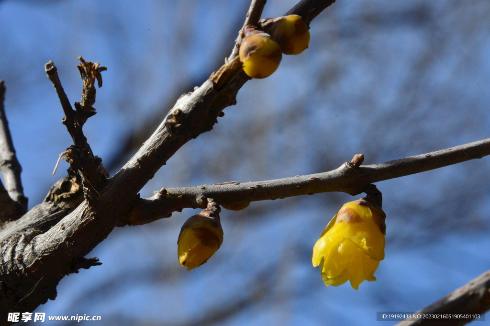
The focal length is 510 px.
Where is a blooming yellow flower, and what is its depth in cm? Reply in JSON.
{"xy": [351, 244], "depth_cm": 11.9}
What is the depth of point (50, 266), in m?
0.131
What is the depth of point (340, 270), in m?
0.121
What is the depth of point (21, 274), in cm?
13.3
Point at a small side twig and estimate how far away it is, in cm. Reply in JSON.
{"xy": [77, 123], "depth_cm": 11.2}
